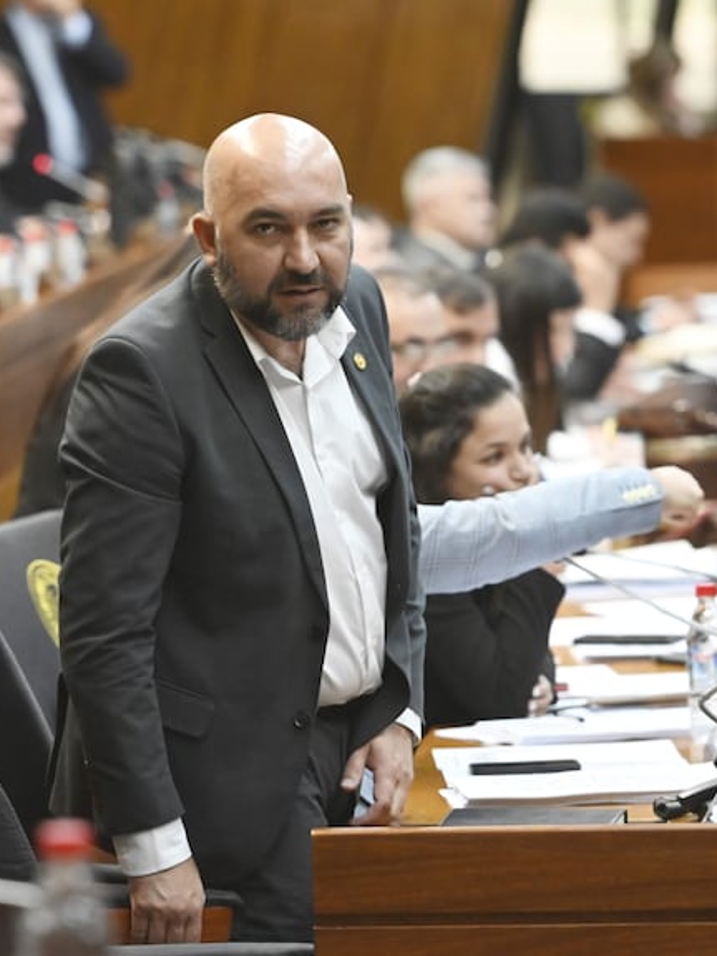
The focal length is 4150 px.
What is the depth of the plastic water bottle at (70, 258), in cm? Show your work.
Opposite edges: (68, 221), (68, 287)
Actual span across the view ≈ 23.3 cm
Apparent span = 287 − 221 = 66 px
Distance = focal length × actual span / apparent span = 4150 × 23.3 / 66 = 1465.1 cm
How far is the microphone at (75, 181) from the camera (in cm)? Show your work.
Opposite edges: (32, 160), (108, 199)
Actual span across the view ≈ 37.6 cm
Apparent span = √((108 − 32)² + (199 − 160)²) = 85 px
Distance = focal length × actual span / apparent span = 4150 × 37.6 / 85 = 1835.8 cm
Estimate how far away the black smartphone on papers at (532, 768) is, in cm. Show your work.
Opposite edges: (469, 769), (580, 765)
Actual span across the view ≈ 15.4 cm
Apparent span = √((580 − 469)² + (769 − 765)²) = 111 px
Distance = focal length × actual span / apparent span = 4150 × 15.4 / 111 = 575.8 cm
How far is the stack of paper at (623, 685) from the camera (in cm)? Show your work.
Opposite edges: (557, 685), (689, 683)
Actual span across the view ≈ 21.6 cm
Apparent span = √((689 − 557)² + (685 − 683)²) = 132 px
Distance = focal length × actual span / apparent span = 4150 × 21.6 / 132 = 679.1 cm
